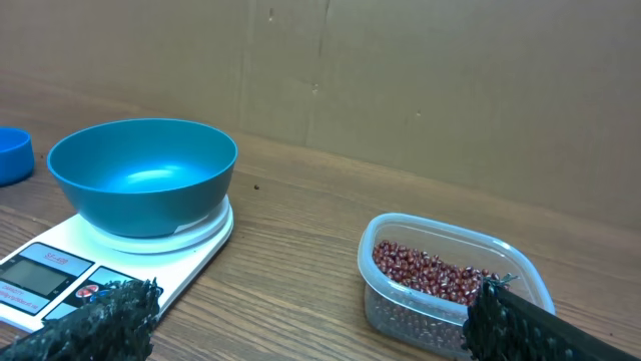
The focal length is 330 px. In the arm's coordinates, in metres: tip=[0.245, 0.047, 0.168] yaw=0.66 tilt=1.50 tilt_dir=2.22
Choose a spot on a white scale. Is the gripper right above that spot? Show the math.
White scale: pixel (58, 270)
Spot straight below the gripper: below the picture
Error right in the picture ≈ -0.203 m
Error up in the picture ≈ 0.138 m
Picture right, in the arm's axes = (cos(yaw), sin(yaw)) = (cos(0.66), sin(0.66)) = (0.790, 0.613)
Picture up, in the arm's axes = (-sin(yaw), cos(yaw)) = (-0.613, 0.790)
Move = error right × picture right + error up × picture up = -0.203 × (0.790, 0.613) + 0.138 × (-0.613, 0.790) = (-0.245, -0.015) m
Target = tip + move = (0.245, 0.047) + (-0.245, -0.015) = (0.000, 0.032) m
Distance to move = √((-0.245)² + (-0.015)²) = 0.245 m
Lined up (within 0.02 m)? 0.245 ≥ 0.02, so no
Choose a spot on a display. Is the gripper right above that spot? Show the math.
Display: pixel (30, 275)
Spot straight below the gripper: below the picture
Error right in the picture ≈ -0.221 m
Error up in the picture ≈ 0.131 m
Picture right, in the arm's axes = (cos(yaw), sin(yaw)) = (cos(0.66), sin(0.66)) = (0.790, 0.613)
Picture up, in the arm's axes = (-sin(yaw), cos(yaw)) = (-0.613, 0.790)
Move = error right × picture right + error up × picture up = -0.221 × (0.790, 0.613) + 0.131 × (-0.613, 0.790) = (-0.255, -0.032) m
Target = tip + move = (0.245, 0.047) + (-0.255, -0.032) = (-0.010, 0.015) m
Distance to move = √((-0.255)² + (-0.032)²) = 0.257 m
Lined up (within 0.02 m)? 0.257 ≥ 0.02, so no
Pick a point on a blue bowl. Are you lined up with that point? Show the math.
Blue bowl: pixel (141, 169)
Spot straight below the gripper: below the picture
Error right in the picture ≈ -0.195 m
Error up in the picture ≈ 0.275 m
Picture right, in the arm's axes = (cos(yaw), sin(yaw)) = (cos(0.66), sin(0.66)) = (0.790, 0.613)
Picture up, in the arm's axes = (-sin(yaw), cos(yaw)) = (-0.613, 0.790)
Move = error right × picture right + error up × picture up = -0.195 × (0.790, 0.613) + 0.275 × (-0.613, 0.790) = (-0.323, 0.098) m
Target = tip + move = (0.245, 0.047) + (-0.323, 0.098) = (-0.078, 0.145) m
Distance to move = √((-0.323)² + 0.098²) = 0.338 m
Lined up (within 0.02 m)? 0.338 ≥ 0.02, so no
